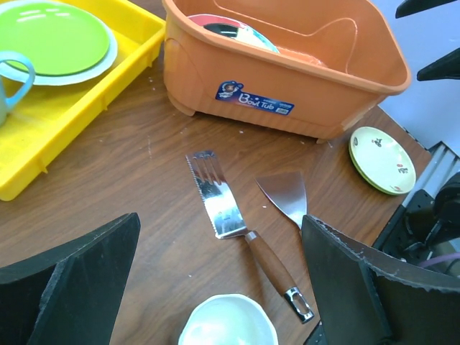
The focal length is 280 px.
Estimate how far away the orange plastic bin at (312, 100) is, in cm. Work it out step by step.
True span: about 37.4 cm
Edges: (164, 69), (408, 69)
Span in pixels = 408 - 164 = 244 px
Depth = focal length * true span / span in pixels = 280 * 37.4 / 244 = 42.9 cm
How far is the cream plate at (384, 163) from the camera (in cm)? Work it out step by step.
True span: about 15.1 cm
Edges: (353, 132), (411, 190)
Span in pixels = sqrt((411 - 353)^2 + (190 - 132)^2) = 82 px
Depth = focal length * true span / span in pixels = 280 * 15.1 / 82 = 51.6 cm
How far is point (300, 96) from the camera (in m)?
0.406
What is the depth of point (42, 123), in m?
0.378
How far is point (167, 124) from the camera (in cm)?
44.6
